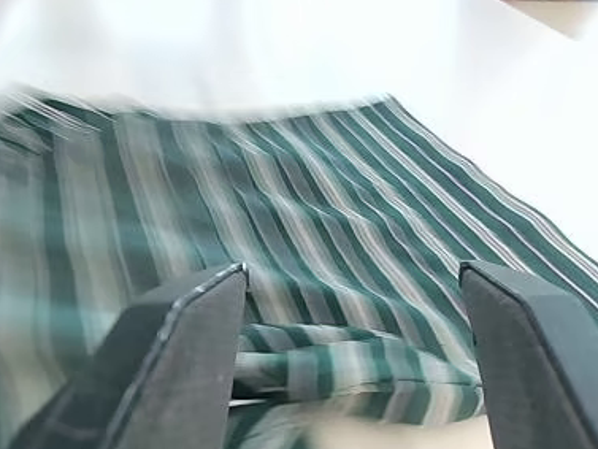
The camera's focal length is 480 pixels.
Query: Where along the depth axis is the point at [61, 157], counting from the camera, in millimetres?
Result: Approximately 334 mm.
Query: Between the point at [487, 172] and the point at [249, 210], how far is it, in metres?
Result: Roughly 0.181 m.
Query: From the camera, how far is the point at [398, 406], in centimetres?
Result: 18.5 cm or so.
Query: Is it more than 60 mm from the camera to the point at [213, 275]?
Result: Yes
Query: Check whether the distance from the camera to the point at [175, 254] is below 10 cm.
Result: No
